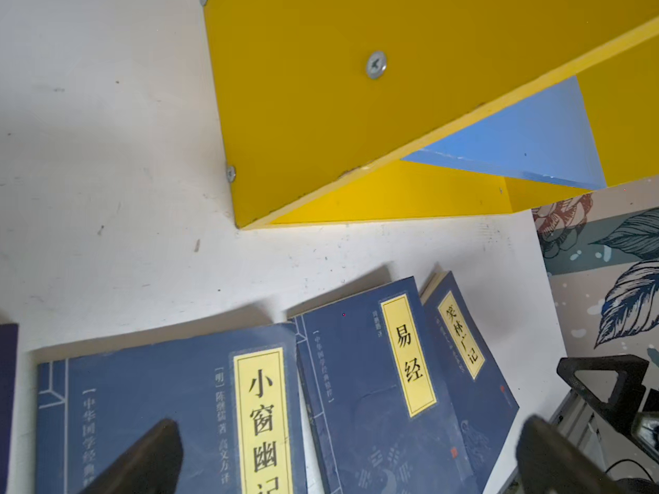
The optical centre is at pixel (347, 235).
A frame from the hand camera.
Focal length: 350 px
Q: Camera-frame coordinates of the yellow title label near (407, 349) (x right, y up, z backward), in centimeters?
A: [5.3, -9.8, -31.3]
